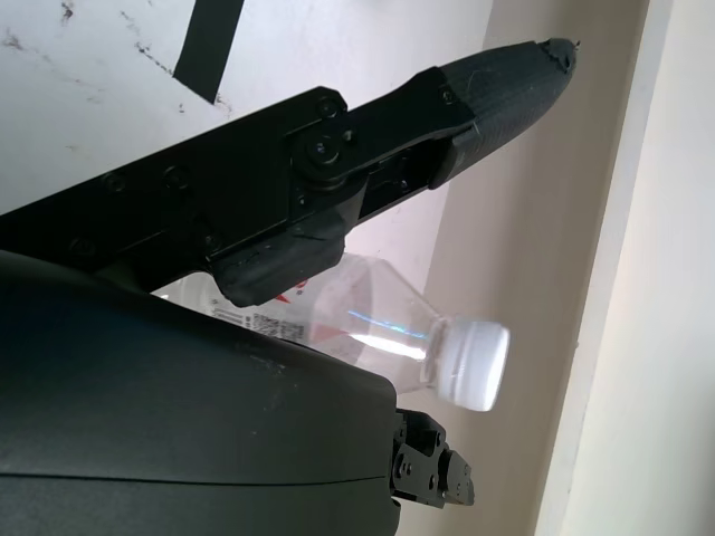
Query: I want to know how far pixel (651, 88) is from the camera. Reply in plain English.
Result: Somewhere near 68.6 cm.
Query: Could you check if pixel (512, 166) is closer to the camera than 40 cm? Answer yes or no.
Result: No.
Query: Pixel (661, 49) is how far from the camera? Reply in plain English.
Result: Looks like 68.7 cm.
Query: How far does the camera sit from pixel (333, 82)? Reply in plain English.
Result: I'd estimate 34.6 cm.
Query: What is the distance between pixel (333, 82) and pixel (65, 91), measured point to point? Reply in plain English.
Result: My estimate is 21.3 cm.
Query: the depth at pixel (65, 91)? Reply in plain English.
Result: That's 16.9 cm.
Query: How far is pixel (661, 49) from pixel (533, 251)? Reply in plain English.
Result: roughly 37.1 cm
